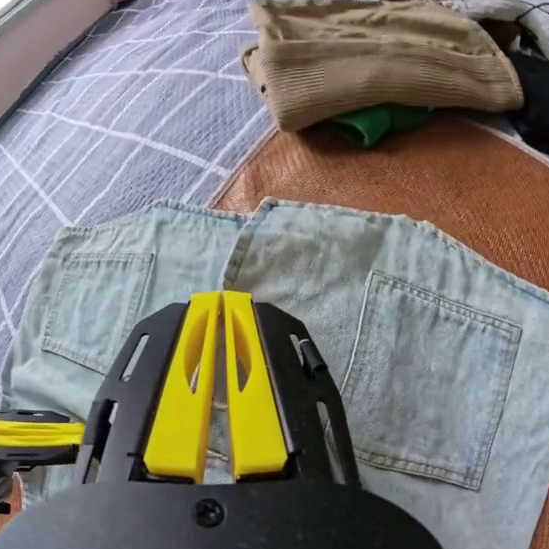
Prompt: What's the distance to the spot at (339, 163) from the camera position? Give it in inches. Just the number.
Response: 10.4

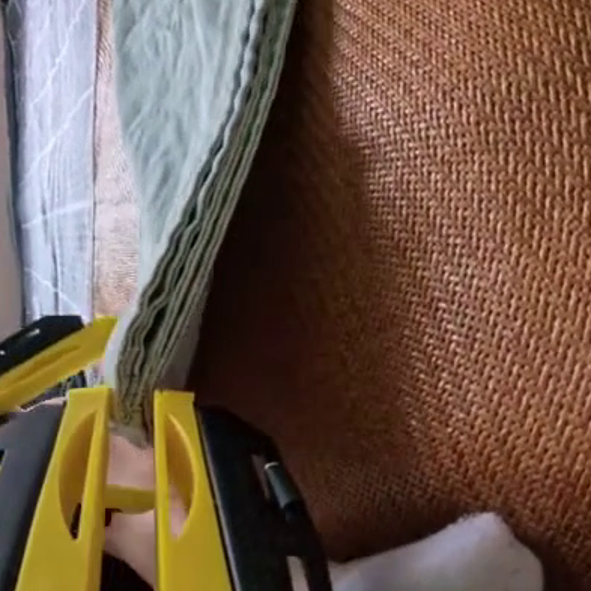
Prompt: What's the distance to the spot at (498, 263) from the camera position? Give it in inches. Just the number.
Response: 4.7

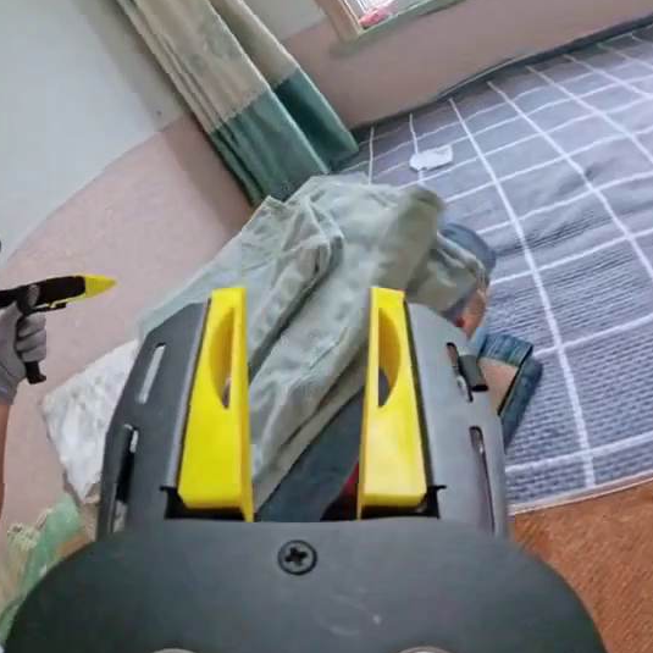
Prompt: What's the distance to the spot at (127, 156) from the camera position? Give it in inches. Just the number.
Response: 31.5

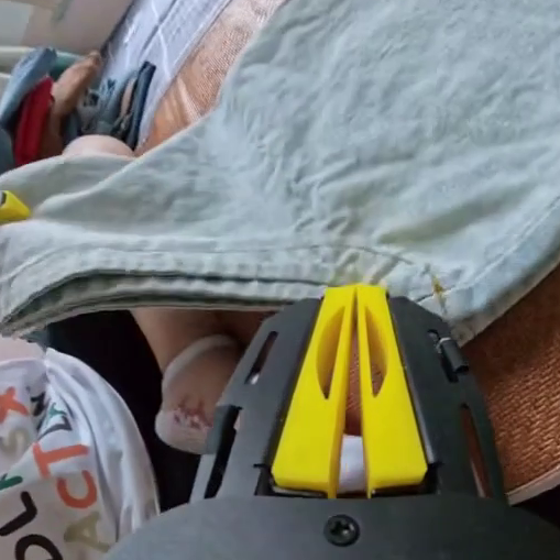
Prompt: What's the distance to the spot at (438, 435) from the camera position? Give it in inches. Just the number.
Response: 2.3

